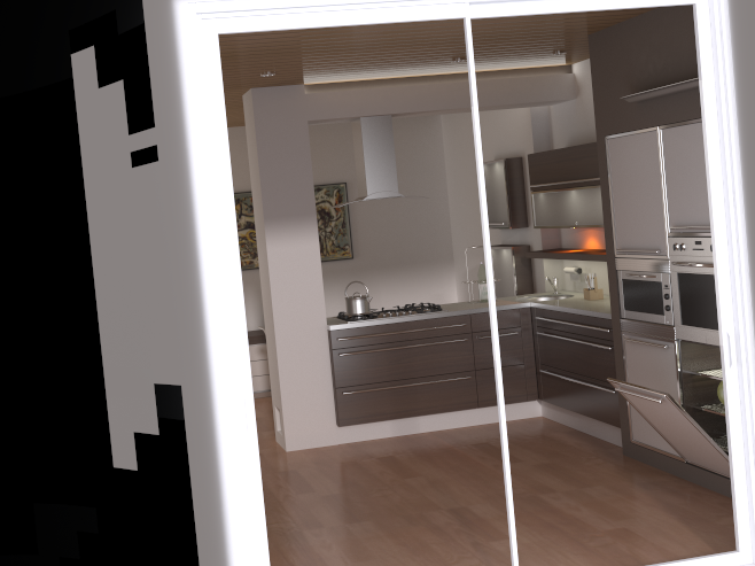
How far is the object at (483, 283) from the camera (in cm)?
813.8
